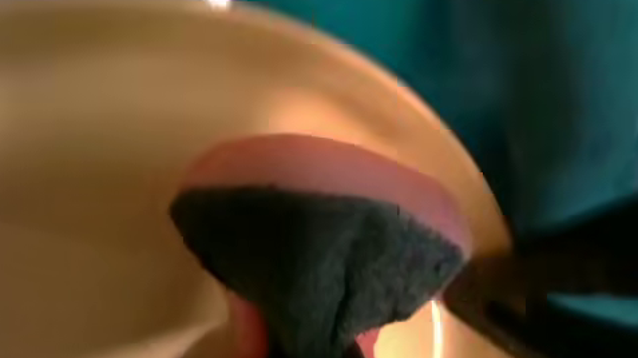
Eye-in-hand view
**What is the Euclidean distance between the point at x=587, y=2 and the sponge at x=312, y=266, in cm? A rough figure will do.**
About 12 cm.

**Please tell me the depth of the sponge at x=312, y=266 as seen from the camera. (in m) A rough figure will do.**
About 0.08 m.

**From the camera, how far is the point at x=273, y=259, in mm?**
About 79 mm.

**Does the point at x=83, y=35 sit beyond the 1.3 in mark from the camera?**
Yep.

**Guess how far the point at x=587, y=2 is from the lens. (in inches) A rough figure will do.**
About 5 in.

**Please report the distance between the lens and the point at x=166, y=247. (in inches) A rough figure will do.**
About 4 in.

